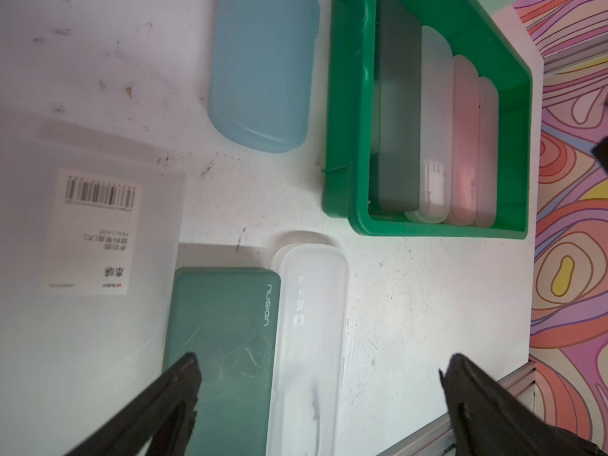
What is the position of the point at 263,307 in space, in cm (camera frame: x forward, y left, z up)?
(18.4, 2.8, -5.2)

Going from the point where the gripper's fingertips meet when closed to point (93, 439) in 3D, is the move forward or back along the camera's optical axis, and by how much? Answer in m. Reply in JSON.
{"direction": "back", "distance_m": 0.031}

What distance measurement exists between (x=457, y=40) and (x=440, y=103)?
0.270ft

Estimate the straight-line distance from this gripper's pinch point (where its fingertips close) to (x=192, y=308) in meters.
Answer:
0.099

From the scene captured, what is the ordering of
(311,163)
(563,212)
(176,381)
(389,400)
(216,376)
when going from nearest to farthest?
(176,381) → (216,376) → (311,163) → (389,400) → (563,212)

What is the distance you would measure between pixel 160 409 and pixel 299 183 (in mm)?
172

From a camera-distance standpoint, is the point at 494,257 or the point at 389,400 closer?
the point at 389,400

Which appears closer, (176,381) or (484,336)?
(176,381)

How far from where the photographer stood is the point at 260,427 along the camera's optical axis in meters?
0.188

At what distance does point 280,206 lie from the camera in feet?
0.701

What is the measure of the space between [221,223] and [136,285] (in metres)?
0.064

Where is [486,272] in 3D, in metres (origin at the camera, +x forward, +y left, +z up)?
(0.437, -0.328, -0.074)

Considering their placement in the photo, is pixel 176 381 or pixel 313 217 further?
pixel 313 217

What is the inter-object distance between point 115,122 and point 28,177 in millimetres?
52

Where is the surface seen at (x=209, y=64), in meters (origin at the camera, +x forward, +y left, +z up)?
(0.181, 0.065, 0.107)

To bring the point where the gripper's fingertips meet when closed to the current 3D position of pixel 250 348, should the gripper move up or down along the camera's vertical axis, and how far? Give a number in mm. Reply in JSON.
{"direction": "down", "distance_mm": 29}

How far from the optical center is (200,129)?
18.0cm

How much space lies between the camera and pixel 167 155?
0.558 feet

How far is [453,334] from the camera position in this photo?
0.375 m

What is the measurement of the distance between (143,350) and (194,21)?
197mm

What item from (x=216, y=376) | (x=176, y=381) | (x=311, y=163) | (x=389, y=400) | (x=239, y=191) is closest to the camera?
(x=176, y=381)

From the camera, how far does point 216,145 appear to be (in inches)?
7.30

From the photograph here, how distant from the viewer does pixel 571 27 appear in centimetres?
53.3

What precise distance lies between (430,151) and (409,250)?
11.4cm

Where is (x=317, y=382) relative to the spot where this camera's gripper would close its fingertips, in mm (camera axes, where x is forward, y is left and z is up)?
(138, -7, -82)

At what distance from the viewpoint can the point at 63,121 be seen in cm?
14.4

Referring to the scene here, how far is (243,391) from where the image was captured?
0.588 feet
